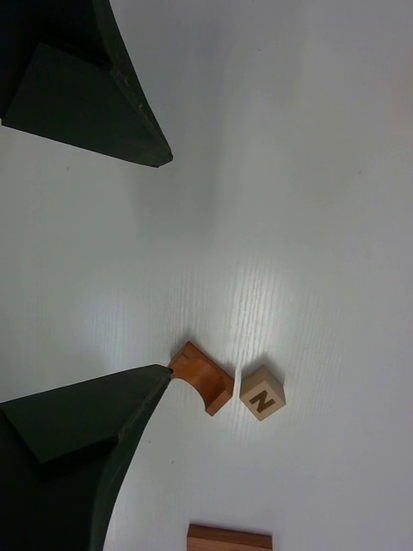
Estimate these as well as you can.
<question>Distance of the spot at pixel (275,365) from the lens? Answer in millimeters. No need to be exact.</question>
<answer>317</answer>
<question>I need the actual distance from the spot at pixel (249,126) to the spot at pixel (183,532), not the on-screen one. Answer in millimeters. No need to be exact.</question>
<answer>421</answer>
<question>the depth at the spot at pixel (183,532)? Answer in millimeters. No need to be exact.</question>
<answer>369</answer>
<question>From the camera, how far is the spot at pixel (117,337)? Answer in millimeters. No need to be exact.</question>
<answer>336</answer>
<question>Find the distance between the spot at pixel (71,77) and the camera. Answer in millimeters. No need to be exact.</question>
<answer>84</answer>
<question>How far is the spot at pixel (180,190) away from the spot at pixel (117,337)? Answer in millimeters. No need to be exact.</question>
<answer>156</answer>
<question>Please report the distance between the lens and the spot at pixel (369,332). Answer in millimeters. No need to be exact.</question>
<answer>298</answer>
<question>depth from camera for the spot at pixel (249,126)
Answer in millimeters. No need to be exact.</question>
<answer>281</answer>
